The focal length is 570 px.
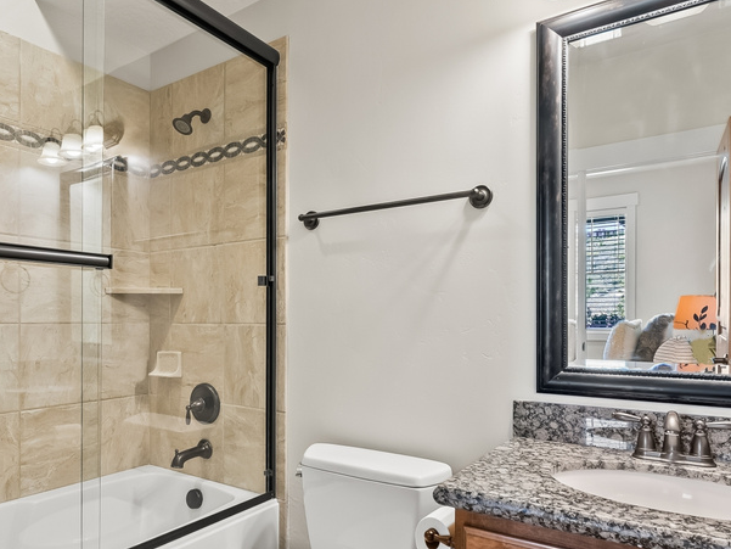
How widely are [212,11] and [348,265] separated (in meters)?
0.97

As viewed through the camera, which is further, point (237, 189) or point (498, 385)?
point (237, 189)

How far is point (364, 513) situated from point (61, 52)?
5.26 feet

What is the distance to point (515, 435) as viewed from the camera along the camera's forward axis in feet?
5.26

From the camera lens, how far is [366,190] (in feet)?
6.30

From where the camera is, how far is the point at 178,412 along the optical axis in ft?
5.92

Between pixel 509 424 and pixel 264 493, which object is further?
pixel 264 493

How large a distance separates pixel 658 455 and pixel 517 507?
0.50 metres

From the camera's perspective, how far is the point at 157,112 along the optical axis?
176cm

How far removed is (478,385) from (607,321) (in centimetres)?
37

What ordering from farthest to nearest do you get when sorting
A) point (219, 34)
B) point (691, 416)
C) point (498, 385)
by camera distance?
point (219, 34)
point (498, 385)
point (691, 416)

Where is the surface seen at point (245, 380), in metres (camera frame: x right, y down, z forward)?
(-0.44, 0.39, 2.01)

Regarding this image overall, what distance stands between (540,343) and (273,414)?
0.99 m

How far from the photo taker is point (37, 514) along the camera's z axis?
1.61 meters

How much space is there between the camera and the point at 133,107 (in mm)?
1681

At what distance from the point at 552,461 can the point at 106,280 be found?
130 centimetres

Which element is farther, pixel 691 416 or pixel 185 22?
pixel 185 22

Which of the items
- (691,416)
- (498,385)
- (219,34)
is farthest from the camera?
(219,34)

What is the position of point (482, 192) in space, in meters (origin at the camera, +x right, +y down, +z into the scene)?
(0.32, -0.23, 1.69)

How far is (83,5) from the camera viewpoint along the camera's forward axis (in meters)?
1.55

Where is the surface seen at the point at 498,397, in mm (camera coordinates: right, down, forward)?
(359, 347, 1650)

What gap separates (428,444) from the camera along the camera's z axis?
175 centimetres

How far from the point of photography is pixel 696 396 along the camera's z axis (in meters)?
1.43
